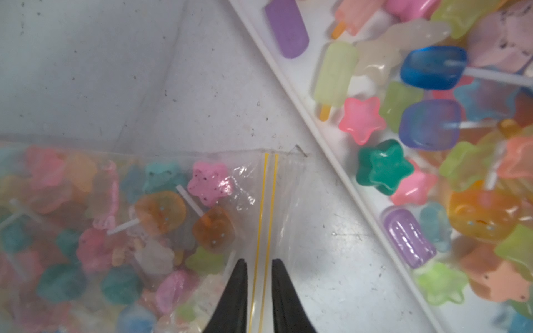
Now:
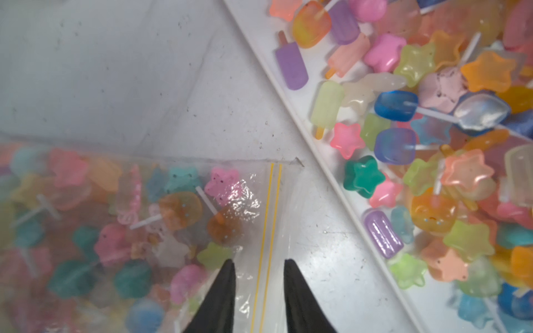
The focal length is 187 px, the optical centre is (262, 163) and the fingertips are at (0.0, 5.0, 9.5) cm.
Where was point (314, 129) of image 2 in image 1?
[317, 108]
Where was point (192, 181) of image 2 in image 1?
[172, 178]
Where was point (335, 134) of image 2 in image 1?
[345, 113]
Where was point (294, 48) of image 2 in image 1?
[290, 2]
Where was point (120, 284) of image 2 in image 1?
[107, 289]
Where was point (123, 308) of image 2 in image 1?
[114, 313]
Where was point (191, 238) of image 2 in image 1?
[175, 243]
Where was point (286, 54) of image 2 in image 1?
[279, 10]
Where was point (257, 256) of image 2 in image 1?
[253, 261]
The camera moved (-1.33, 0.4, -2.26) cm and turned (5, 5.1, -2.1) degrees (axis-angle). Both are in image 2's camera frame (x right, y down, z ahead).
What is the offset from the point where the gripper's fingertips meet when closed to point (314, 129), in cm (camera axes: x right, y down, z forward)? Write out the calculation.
Same point in image 1: (317, 108)
Lens distortion: small
Corrected for the turn = (317, 108) rotated by (-5, -5.1, 2.1) degrees = (300, 128)
Parallax in x = 300 − 314 = -14 px
Pixels from centre = 300 − 262 = 38 px
Depth = (focal length × move right − pixels from centre × move ahead) / parallax = (187 × (-1.33) − 38 × (-2.26)) / (-14) = (-248.71 − (-85.88)) / (-14) = -162.83 / (-14) = 11.6 cm
Right of the camera = (x − centre x) × depth / focal length = (314 − 262) × 11.6 / 187 = 3.2 cm
Down from the camera = (y − centre y) × depth / focal length = (129 − 163) × 11.6 / 187 = -2.1 cm
From the fingertips = (right, down, depth) − fingertips = (3.2, -2.1, 11.6) − (0.0, 5.0, 9.5) = (3.2, -7.1, 2.1) cm
Would closing now pinch that exact spot? no
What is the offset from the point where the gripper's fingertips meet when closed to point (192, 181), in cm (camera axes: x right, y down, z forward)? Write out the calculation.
Same point in image 1: (172, 178)
Lens distortion: small
Corrected for the turn = (172, 178) rotated by (-5, -5.1, 2.1) degrees = (149, 192)
Parallax in x = 149 − 192 = -43 px
Pixels from centre = 149 − 262 = -113 px
Depth = (focal length × move right − pixels from centre × move ahead) / parallax = (187 × (-1.33) − (-113) × (-2.26)) / (-43) = (-248.71 − 255.38) / (-43) = -504.09 / (-43) = 11.7 cm
Right of the camera = (x − centre x) × depth / focal length = (192 − 262) × 11.7 / 187 = -4.4 cm
Down from the camera = (y − centre y) × depth / focal length = (181 − 163) × 11.7 / 187 = 1.1 cm
From the fingertips = (right, down, depth) − fingertips = (-4.4, 1.1, 11.7) − (0.0, 5.0, 9.5) = (-4.4, -3.9, 2.2) cm
Would closing now pinch that exact spot? no
